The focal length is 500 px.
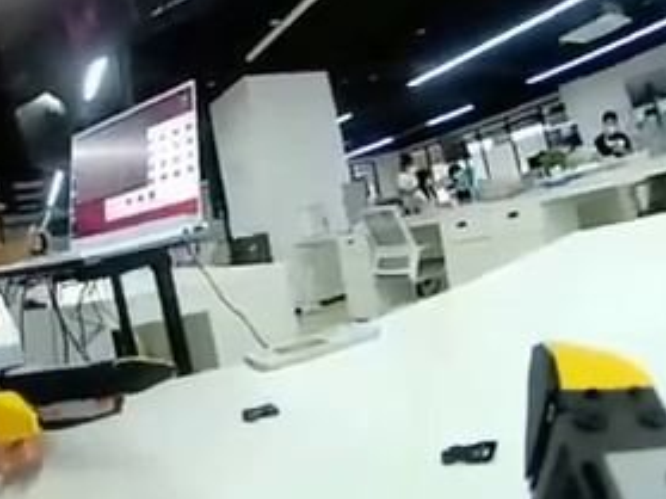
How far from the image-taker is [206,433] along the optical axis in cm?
39.8

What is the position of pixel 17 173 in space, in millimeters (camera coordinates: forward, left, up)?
(4386, 3200, 660)

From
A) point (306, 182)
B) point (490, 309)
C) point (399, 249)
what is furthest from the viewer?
point (306, 182)

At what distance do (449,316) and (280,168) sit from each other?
430.2 centimetres

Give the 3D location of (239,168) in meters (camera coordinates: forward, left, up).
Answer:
(4.969, 0.937, 0.814)

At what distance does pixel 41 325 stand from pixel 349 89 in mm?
4313

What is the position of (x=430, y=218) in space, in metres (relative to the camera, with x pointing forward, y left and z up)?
(3.345, -0.657, 0.191)

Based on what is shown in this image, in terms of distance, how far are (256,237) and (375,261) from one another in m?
1.501

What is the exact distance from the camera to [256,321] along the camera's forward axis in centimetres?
217.2

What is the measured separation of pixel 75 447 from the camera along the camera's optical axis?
373 mm

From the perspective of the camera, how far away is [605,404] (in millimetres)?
86

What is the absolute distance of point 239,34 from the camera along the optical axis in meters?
3.985

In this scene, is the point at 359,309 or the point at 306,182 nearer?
the point at 359,309

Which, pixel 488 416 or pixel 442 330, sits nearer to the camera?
pixel 488 416

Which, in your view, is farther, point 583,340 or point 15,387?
point 583,340

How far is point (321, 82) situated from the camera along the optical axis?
503.5cm

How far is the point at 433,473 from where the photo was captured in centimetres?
27.0

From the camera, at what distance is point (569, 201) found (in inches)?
105.50

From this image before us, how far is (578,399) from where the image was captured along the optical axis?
90 millimetres

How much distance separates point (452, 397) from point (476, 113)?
17.112 ft

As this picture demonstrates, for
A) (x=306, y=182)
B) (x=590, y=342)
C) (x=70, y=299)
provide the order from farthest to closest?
(x=306, y=182), (x=70, y=299), (x=590, y=342)

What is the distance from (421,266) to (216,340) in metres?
1.856

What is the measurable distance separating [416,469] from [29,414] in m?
0.217
